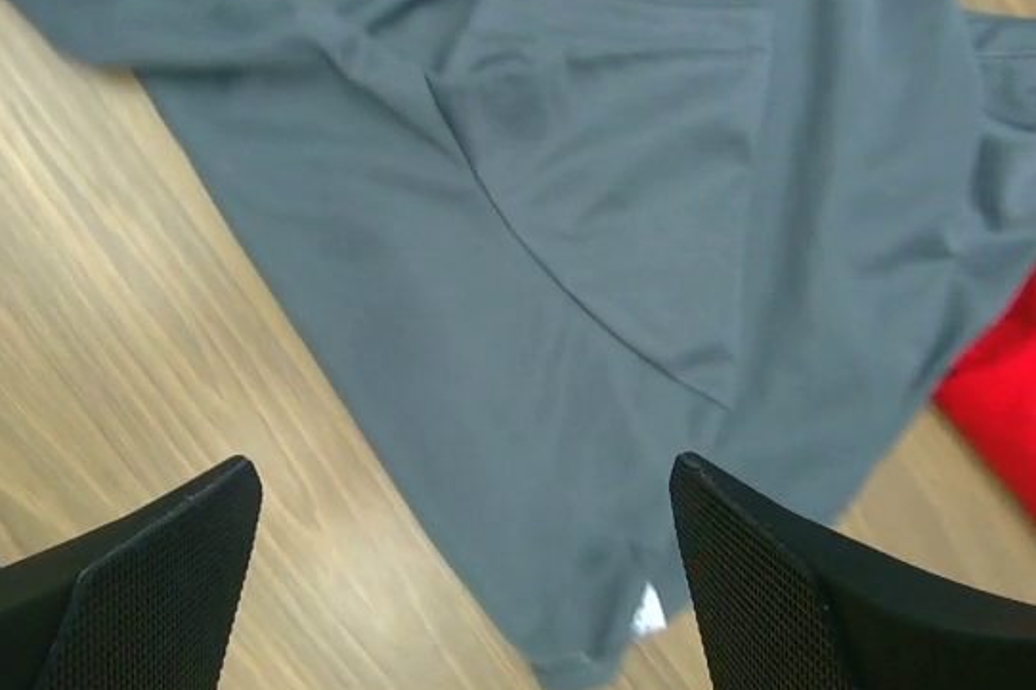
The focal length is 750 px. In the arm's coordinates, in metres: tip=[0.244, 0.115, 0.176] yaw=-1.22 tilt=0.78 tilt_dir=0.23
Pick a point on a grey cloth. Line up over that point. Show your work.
Grey cloth: at (603, 192)
Where the gripper would land: (428, 381)
Gap right in the image ≈ 0.074 m
Gap up in the image ≈ 0.076 m
Image right, in the arm's axes = (cos(yaw), sin(yaw)) = (cos(-1.22), sin(-1.22)) = (0.344, -0.939)
Image up, in the arm's axes = (-sin(yaw), cos(yaw)) = (0.939, 0.344)
Move = gap right · image right + gap up · image up = 0.074 · (0.344, -0.939) + 0.076 · (0.939, 0.344) = (0.097, -0.043) m
New position = tip + move = (0.244, 0.115) + (0.097, -0.043) = (0.341, 0.072) m
Length of the move = √(0.097² + (-0.043)²) = 0.106 m
Lined up already (within 0.02 m)? 0.106 ≥ 0.02, so no
